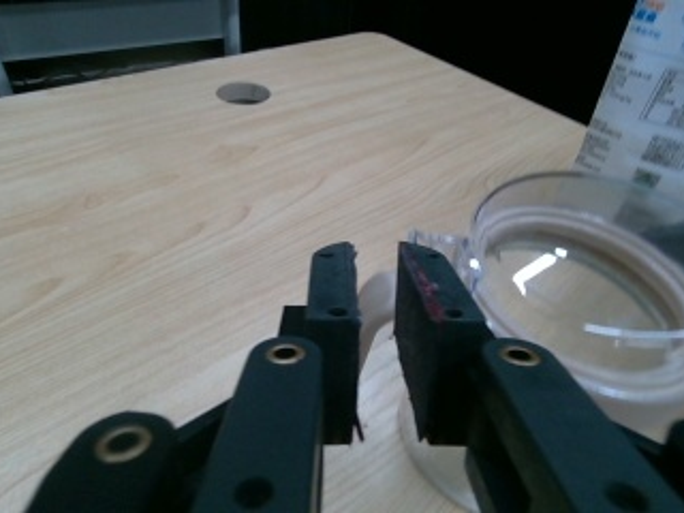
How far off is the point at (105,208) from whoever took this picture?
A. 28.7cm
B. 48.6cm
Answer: A.
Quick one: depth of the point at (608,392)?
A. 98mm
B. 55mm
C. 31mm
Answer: A.
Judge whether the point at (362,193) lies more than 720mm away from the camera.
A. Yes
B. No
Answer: B.
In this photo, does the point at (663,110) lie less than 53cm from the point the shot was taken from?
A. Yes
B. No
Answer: A.
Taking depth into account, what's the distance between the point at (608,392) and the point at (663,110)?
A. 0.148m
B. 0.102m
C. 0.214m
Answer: C.
